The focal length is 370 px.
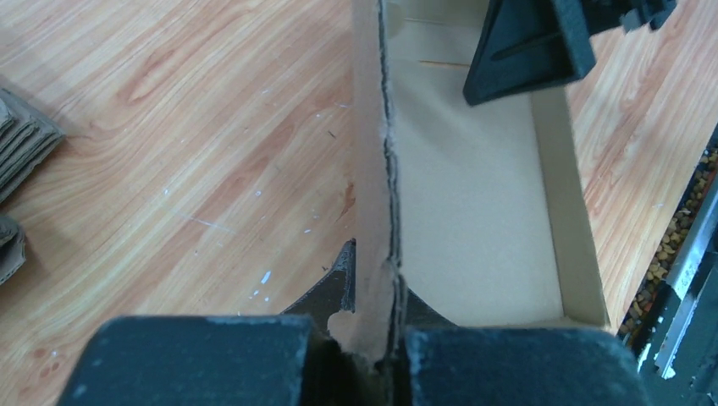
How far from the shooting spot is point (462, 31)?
289 millimetres

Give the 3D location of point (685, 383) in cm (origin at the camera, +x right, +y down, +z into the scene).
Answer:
(21.9, 12.2, 24.9)

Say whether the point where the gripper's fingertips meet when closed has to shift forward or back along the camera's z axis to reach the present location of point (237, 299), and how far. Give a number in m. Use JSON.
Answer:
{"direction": "forward", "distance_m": 0.070}

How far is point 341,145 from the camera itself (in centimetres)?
25.4

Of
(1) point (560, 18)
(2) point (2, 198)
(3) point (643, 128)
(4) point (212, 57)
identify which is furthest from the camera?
(3) point (643, 128)

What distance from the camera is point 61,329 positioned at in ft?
0.662

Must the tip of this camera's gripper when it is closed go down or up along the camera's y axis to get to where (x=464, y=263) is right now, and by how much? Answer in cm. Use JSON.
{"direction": "down", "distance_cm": 2.0}

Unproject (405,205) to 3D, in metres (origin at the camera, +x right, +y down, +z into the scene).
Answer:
(0.027, -0.001, 0.246)

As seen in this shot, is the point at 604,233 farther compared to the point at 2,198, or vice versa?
the point at 604,233

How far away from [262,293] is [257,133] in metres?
0.106

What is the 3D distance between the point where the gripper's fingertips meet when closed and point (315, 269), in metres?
0.090

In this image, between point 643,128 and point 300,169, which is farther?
point 643,128

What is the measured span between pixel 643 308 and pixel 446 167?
0.596 feet

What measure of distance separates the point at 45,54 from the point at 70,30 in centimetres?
2.3

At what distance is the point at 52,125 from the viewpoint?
20.8cm

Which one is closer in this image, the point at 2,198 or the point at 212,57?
the point at 2,198

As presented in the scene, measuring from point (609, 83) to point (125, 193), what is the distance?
0.375 metres

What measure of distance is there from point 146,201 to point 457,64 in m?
0.238

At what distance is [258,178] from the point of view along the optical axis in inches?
9.44

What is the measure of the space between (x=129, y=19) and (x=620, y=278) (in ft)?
1.295

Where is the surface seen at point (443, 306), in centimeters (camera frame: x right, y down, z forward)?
(4.9, 6.4, 23.2)

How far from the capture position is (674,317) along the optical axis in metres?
0.260

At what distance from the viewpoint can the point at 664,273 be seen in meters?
0.278

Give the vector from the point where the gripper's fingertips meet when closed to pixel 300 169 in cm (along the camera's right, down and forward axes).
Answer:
(-4.2, -4.2, 9.6)

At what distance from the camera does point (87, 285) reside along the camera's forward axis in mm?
209

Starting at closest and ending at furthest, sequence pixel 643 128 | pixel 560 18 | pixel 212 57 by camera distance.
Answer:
pixel 560 18
pixel 212 57
pixel 643 128

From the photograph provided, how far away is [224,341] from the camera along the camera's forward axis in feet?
0.108
